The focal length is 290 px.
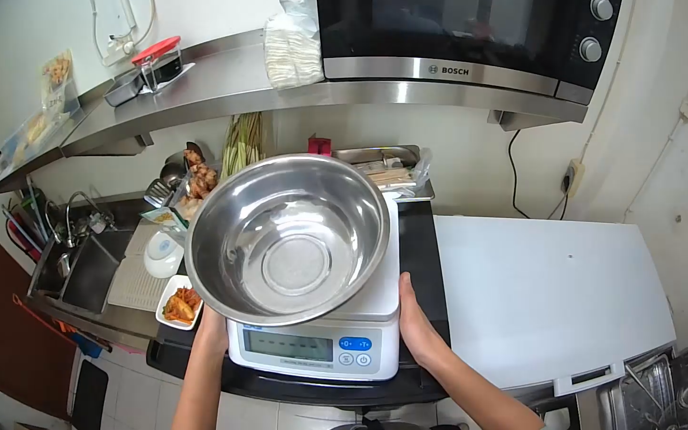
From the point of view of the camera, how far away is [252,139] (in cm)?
54.6

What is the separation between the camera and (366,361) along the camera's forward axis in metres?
0.35

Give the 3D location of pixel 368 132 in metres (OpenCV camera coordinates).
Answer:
(0.068, -0.242, 0.826)

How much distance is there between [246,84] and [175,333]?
1.849ft

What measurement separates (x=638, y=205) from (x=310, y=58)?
1453mm

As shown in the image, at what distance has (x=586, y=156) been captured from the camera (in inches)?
30.13

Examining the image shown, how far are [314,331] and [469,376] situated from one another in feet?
0.68

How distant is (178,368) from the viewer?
1.272 feet

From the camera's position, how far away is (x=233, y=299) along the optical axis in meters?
0.33

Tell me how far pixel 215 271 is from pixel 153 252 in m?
0.78

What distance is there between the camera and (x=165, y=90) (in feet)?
1.66

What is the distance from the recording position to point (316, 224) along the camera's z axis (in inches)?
16.50

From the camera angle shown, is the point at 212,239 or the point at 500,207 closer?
the point at 212,239

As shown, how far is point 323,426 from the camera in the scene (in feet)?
3.79

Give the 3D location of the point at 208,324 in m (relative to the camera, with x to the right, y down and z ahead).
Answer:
(-0.182, 0.142, 0.336)

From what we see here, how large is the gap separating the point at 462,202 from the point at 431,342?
753 mm

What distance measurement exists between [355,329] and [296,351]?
9.0cm

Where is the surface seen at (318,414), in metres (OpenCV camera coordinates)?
(-0.146, 0.967, 1.176)

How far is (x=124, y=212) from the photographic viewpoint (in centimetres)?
105.0
